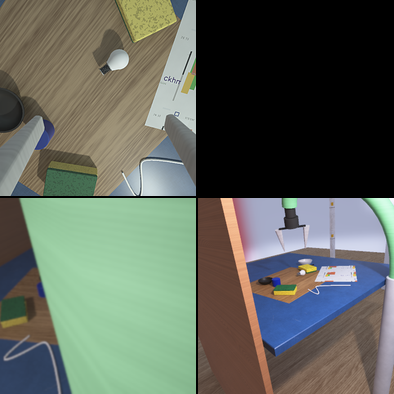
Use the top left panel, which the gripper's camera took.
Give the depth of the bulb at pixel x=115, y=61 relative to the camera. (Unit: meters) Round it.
0.25
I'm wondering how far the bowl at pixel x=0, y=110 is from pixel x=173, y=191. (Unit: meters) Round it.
0.39
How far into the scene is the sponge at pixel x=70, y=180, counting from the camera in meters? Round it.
0.30
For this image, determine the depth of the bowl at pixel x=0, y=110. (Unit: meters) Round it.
0.30
